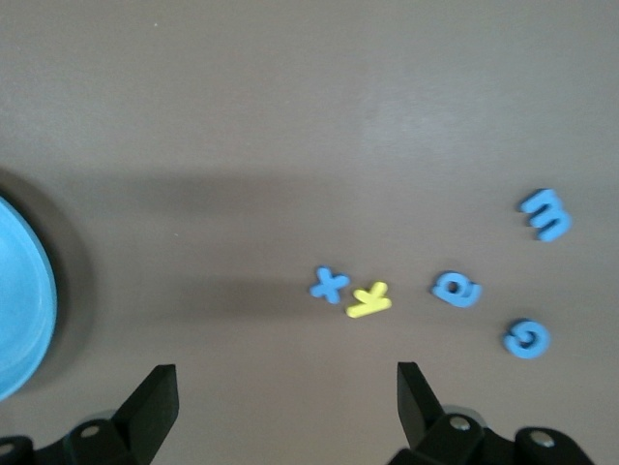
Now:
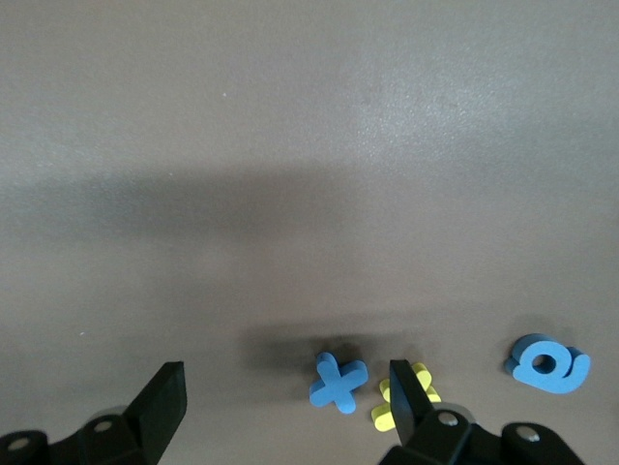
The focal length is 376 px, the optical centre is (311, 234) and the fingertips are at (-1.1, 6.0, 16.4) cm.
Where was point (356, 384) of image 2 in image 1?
[341, 285]
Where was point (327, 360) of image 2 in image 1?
[325, 268]
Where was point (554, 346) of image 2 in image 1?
[460, 277]
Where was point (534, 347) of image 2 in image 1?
[448, 276]
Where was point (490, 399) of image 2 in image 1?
[419, 307]
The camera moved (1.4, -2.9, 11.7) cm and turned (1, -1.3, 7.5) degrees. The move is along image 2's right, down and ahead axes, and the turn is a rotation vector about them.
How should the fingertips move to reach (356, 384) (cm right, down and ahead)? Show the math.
In image 1: (341, 285)
Lens distortion: small
Corrected for the turn = (341, 285) rotated by (-1, 1.3, -7.5) degrees = (357, 287)
Disparity in y = 287 − 384 = -97 px
Pixels from centre = 287 − 234 = 53 px
Depth = (focal length × move down − pixels from centre × move ahead) ÷ disparity = (376 × (-2.9) − 53 × 11.7) ÷ (-97) = (-1090.4 − 620.1) ÷ (-97) = -1710.5 ÷ (-97) = 17.6 cm
Right of the camera = (x − centre x) × depth ÷ focal length = (356 − 311) × 17.6 ÷ 376 = 2.1 cm
Down from the camera = (y − centre y) × depth ÷ focal length = (384 − 234) × 17.6 ÷ 376 = 7.0 cm
Offset = (right, down, depth) − fingertips = (2.1, 7.0, 17.6) − (-1.1, 6.0, 16.4) = (3.2, 1.0, 1.2) cm
Would the fingertips close on that exact spot? maybe
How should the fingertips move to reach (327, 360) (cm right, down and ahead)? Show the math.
In image 1: (325, 268)
Lens distortion: small
Corrected for the turn = (325, 268) rotated by (-1, 1.3, -7.5) degrees = (338, 272)
Disparity in y = 272 − 360 = -88 px
Pixels from centre = 272 − 234 = 38 px
Depth = (focal length × move down − pixels from centre × move ahead) ÷ disparity = (376 × (-2.9) − 38 × 11.7) ÷ (-88) = (-1090.4 − 444.6) ÷ (-88) = -1535 ÷ (-88) = 17.4 cm
Right of the camera = (x − centre x) × depth ÷ focal length = (327 − 311) × 17.4 ÷ 376 = 0.7 cm
Down from the camera = (y − centre y) × depth ÷ focal length = (360 − 234) × 17.4 ÷ 376 = 5.8 cm
Offset = (right, down, depth) − fingertips = (0.7, 5.8, 17.4) − (-1.1, 6.0, 16.4) = (1.8, -0.2, 1.0) cm
Would the fingertips close on that exact spot? maybe
